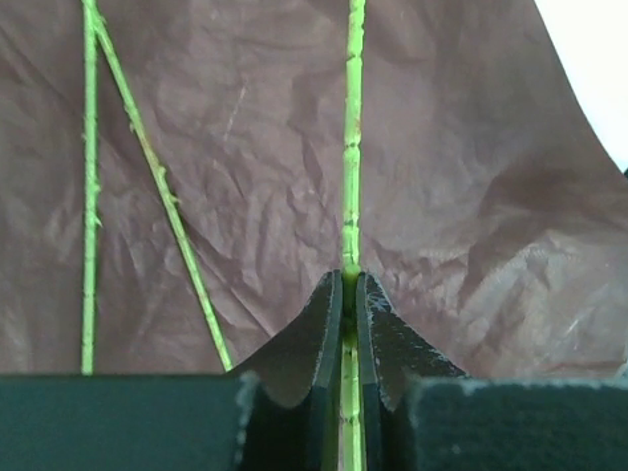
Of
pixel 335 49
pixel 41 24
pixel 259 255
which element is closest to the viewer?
pixel 41 24

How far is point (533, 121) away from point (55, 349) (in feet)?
1.078

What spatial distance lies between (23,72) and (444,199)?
25.0cm

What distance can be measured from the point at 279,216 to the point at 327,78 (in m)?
0.087

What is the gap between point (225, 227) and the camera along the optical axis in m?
0.314

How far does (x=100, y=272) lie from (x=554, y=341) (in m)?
0.303

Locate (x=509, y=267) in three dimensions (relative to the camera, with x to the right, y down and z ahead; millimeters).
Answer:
(135, 22, 352)

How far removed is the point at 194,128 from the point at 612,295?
30.2cm

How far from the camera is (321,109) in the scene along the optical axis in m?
0.309

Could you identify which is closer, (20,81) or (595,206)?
(20,81)

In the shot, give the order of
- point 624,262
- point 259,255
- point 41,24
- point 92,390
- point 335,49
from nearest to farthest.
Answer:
point 92,390
point 41,24
point 335,49
point 259,255
point 624,262

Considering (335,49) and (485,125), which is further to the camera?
(485,125)

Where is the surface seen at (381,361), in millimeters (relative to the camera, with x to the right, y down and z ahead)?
(11, 20, 83)

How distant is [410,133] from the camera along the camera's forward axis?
0.324 m

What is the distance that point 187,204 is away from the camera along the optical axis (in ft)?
1.003

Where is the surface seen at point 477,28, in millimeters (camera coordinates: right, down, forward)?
(103, -130, 316)

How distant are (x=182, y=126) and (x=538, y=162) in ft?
0.761

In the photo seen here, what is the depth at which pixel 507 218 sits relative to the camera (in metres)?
0.347

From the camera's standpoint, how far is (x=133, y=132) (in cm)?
28.8

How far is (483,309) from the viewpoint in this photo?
14.15 inches

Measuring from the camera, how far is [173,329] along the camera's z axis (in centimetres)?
32.4

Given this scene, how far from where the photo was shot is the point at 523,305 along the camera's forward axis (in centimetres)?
35.8

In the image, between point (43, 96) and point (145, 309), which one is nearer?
point (43, 96)
